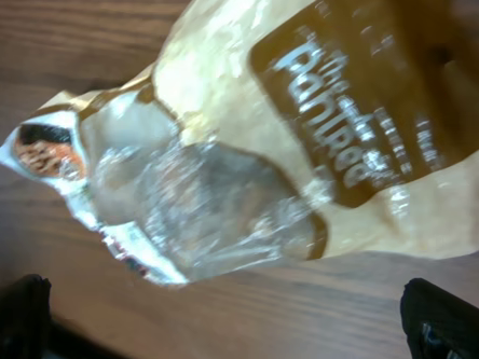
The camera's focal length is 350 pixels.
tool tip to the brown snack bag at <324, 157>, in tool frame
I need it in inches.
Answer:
right 1.3; up 0.9; forward 1.7
